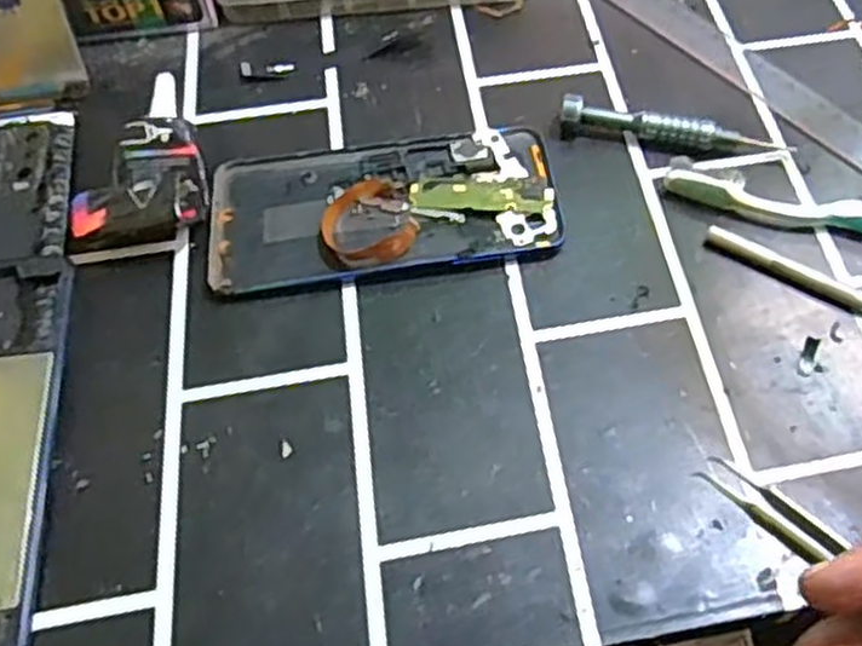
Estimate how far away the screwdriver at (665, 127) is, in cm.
42.5
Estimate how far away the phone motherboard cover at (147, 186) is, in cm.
39.3
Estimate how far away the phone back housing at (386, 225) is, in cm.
40.2
